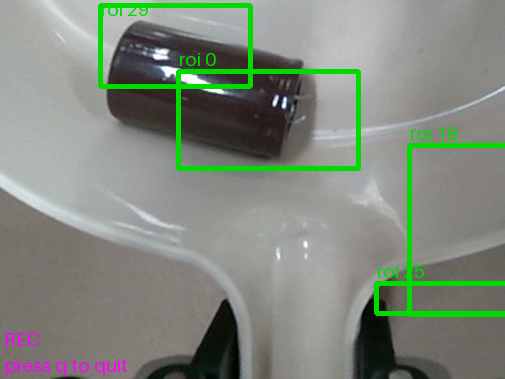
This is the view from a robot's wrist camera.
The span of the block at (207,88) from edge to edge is 3.0 cm.
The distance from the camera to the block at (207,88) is 17.1 cm.
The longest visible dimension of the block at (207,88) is 5.5 cm.
